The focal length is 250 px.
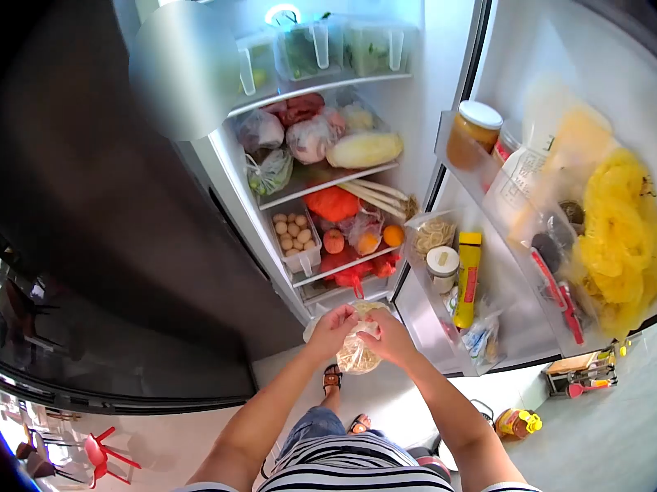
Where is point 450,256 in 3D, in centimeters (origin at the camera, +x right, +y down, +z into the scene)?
(30.1, 2.3, 57.3)

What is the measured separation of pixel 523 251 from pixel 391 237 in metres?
0.639

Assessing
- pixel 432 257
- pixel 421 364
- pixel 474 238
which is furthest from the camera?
pixel 432 257

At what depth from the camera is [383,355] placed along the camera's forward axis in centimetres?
44.9

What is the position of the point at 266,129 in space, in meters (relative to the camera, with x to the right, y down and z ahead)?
(-0.173, -0.318, 0.629)

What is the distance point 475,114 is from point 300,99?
1.583 ft

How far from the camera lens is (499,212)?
11.84 inches

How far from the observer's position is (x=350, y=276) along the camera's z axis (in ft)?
3.342

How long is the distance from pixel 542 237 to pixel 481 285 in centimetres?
36.0

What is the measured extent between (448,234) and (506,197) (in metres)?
0.329

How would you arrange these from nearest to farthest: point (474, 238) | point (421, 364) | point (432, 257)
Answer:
1. point (421, 364)
2. point (474, 238)
3. point (432, 257)

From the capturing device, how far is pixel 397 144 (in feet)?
2.105

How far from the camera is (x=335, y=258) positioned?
3.312 feet

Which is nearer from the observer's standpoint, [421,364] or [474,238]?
[421,364]

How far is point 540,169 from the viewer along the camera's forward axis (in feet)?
0.684

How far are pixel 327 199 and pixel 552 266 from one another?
2.315 feet

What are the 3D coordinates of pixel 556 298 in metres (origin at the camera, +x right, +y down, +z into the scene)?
(0.288, 0.064, 0.218)

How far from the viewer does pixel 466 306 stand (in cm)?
50.2

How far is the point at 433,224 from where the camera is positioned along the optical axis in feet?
2.010

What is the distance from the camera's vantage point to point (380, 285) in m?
1.357

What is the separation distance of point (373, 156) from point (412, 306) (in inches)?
33.27
